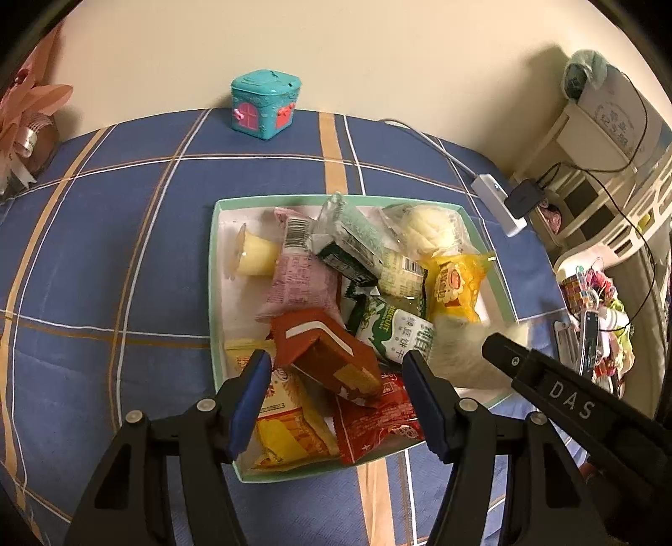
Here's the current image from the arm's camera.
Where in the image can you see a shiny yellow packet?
(456, 286)
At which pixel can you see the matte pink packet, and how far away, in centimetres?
(298, 282), 17 cm
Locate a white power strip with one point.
(498, 198)
